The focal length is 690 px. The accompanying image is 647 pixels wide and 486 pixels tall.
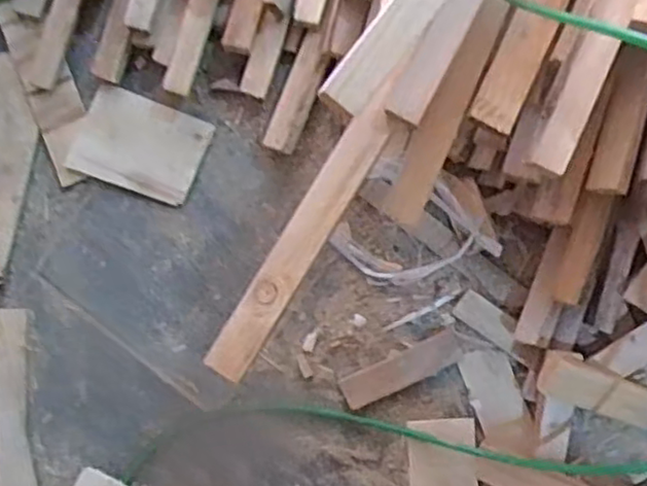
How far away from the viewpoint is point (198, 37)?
82.0 cm

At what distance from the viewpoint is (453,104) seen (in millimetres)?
667

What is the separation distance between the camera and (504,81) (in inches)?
25.86

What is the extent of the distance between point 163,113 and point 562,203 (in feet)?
1.58

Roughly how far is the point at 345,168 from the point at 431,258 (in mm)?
227

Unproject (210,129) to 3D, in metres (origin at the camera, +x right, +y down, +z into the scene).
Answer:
(-0.139, -0.140, 0.853)

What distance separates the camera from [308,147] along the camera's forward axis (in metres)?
0.84

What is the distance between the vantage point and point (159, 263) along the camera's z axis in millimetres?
855

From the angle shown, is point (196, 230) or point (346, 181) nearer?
point (346, 181)

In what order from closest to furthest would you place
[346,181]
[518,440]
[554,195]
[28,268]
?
[346,181]
[554,195]
[518,440]
[28,268]

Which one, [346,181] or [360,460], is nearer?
[346,181]

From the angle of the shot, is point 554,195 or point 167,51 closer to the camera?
point 554,195

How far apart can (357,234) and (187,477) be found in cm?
35.9

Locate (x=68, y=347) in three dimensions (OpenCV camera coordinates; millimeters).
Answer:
(-315, 129, 855)

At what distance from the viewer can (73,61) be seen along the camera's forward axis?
86.0 centimetres

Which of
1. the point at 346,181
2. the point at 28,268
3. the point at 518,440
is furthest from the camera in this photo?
the point at 28,268

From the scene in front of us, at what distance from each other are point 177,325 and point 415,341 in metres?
0.29

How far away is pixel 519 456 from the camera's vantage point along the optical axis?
30.39 inches

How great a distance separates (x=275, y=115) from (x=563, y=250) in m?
0.36

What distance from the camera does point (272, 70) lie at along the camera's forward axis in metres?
0.83

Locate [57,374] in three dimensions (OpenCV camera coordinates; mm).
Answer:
(-329, 162, 855)

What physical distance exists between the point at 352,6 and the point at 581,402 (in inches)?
19.64

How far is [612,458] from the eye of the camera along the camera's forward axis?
2.535ft
